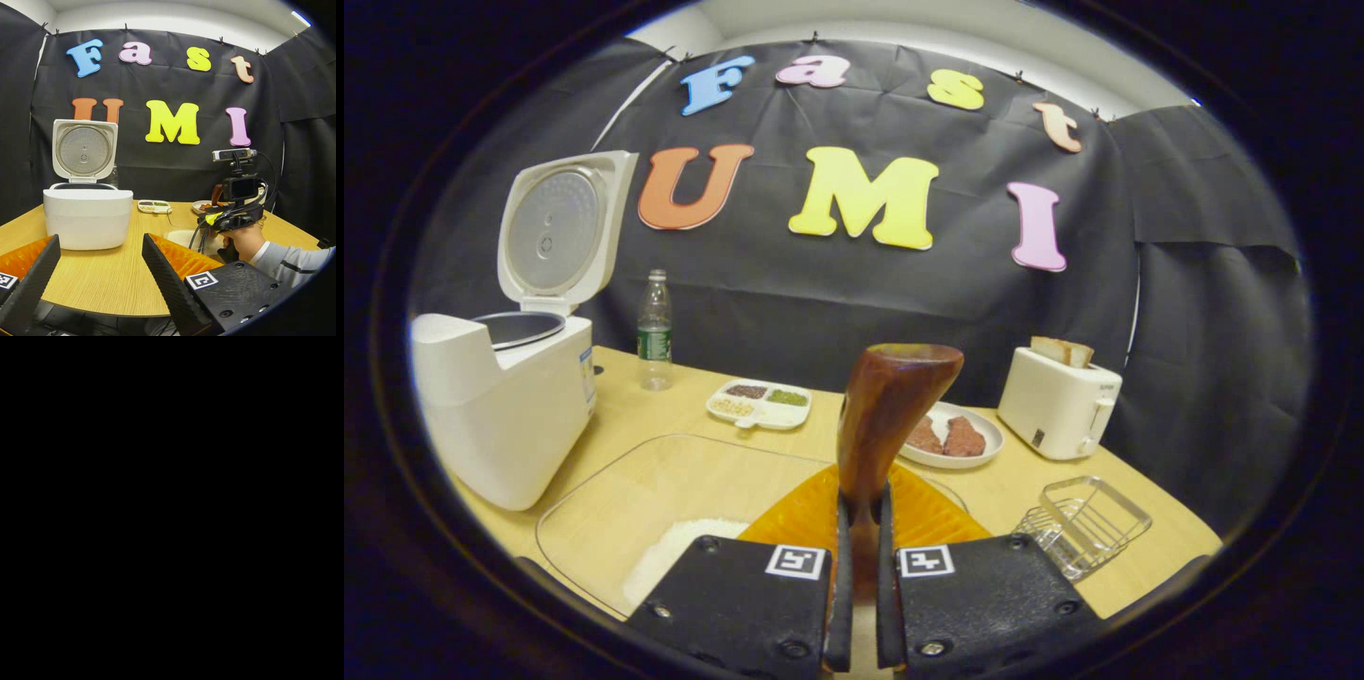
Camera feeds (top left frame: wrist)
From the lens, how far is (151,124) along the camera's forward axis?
1022mm

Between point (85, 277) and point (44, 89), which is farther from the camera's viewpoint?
point (44, 89)

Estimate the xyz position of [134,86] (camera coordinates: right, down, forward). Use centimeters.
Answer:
(-18.0, -57.6, 98.2)

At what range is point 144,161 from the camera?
1027mm

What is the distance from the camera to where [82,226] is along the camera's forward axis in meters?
0.36

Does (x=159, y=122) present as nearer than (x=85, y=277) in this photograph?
No

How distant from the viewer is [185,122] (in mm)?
1053

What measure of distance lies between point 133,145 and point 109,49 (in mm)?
789

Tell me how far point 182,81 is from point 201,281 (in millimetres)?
1177

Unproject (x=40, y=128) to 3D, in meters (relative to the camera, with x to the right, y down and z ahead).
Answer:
(-0.751, -0.276, 0.838)

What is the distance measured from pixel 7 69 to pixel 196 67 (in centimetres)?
119.5

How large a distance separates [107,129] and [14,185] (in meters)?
0.72

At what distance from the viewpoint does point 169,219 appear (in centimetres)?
70.1

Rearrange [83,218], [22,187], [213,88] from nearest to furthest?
[83,218] < [22,187] < [213,88]

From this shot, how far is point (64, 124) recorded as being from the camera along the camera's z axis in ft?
1.64

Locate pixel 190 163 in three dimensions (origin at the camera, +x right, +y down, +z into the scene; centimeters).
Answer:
(13.4, -3.0, 106.8)

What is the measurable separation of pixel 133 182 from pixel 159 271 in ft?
3.08

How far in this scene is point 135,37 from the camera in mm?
940

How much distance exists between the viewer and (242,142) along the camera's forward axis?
1.08 metres

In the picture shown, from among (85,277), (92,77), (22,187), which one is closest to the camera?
(85,277)

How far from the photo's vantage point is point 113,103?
3.176 feet

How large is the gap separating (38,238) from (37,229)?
71 millimetres

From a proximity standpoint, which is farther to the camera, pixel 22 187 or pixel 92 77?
pixel 92 77
